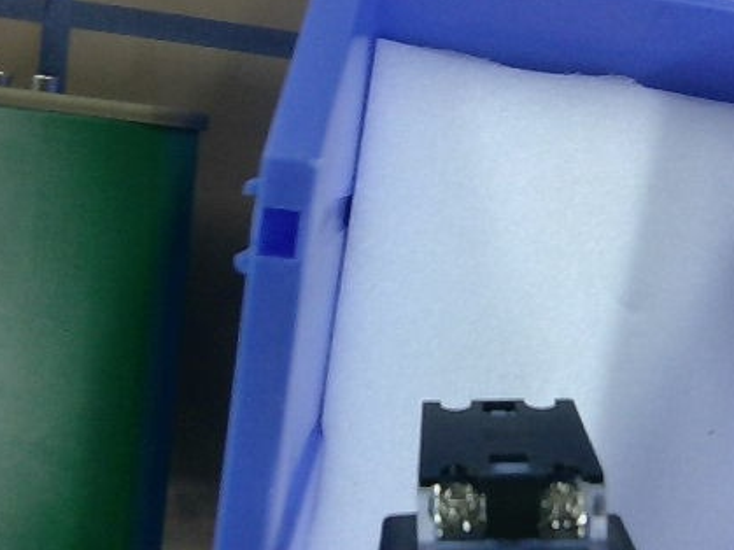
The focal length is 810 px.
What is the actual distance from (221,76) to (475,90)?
0.315 feet

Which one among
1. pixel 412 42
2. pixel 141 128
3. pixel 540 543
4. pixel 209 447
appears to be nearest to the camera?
pixel 540 543

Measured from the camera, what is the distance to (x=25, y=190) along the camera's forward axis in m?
0.242

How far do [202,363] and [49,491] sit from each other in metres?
0.078

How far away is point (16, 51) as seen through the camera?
308 millimetres

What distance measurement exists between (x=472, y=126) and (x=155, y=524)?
16.5 cm

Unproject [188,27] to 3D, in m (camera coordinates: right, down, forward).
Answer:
(-0.065, -0.091, 0.304)

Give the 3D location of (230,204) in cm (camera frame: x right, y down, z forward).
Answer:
(-5.1, -2.7, 31.1)

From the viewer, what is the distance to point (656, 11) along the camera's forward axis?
241 millimetres

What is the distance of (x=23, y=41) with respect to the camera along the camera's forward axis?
30.7cm

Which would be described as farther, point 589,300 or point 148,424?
point 589,300

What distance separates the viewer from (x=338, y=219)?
253 millimetres

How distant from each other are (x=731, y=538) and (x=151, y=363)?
21.3 cm

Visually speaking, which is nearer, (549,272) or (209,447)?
(549,272)

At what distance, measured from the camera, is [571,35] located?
25.9 cm

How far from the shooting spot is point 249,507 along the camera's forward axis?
0.597 ft

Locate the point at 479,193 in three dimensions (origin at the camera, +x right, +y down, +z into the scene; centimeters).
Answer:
(3.9, -2.8, 27.8)

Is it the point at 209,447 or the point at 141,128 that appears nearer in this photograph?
the point at 141,128

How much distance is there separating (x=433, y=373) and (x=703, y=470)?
105 mm

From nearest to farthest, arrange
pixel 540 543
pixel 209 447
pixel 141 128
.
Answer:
1. pixel 540 543
2. pixel 141 128
3. pixel 209 447

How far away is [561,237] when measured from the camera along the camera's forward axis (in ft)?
0.915

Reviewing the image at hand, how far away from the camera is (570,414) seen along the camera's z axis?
0.144 meters

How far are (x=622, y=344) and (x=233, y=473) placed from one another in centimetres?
15.8
